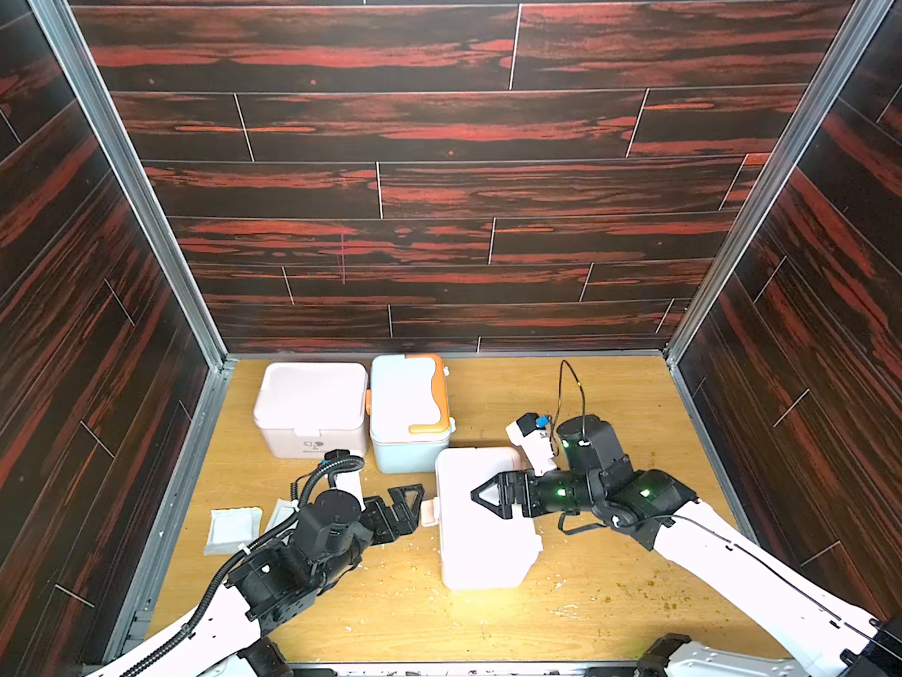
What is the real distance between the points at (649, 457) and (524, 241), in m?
0.537
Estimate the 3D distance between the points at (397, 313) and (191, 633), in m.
0.822
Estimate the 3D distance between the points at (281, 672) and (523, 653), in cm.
39.3
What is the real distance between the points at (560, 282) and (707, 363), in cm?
39.6
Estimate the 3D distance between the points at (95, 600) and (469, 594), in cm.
64.2
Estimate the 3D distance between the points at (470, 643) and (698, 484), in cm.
58.1
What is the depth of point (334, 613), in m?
0.845
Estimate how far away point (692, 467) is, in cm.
102.5
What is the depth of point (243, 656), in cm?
65.4
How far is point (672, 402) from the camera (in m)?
1.138
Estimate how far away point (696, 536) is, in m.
0.495
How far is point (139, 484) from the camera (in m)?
0.943
